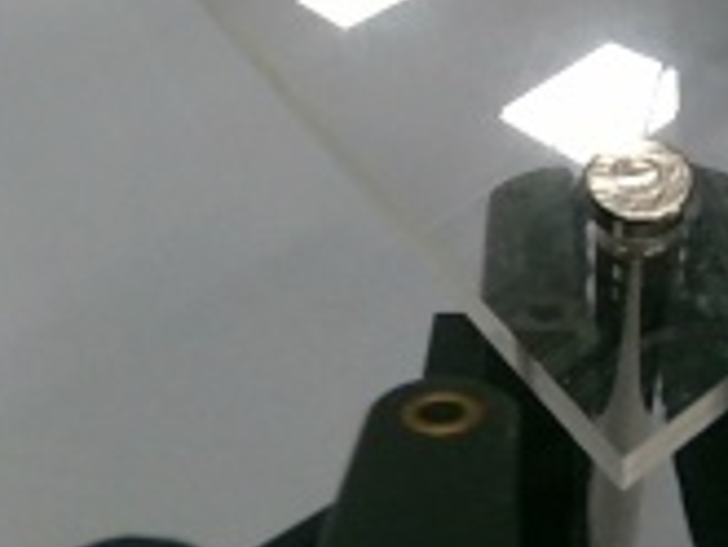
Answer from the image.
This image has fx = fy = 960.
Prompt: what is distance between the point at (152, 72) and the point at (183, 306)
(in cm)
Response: 4.5

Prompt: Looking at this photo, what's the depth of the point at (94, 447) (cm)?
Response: 13.9

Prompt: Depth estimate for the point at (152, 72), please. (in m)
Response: 0.168

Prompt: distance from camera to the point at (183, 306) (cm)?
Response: 14.7

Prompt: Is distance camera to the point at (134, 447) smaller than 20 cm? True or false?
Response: true

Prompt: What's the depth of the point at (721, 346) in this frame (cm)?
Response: 7.3

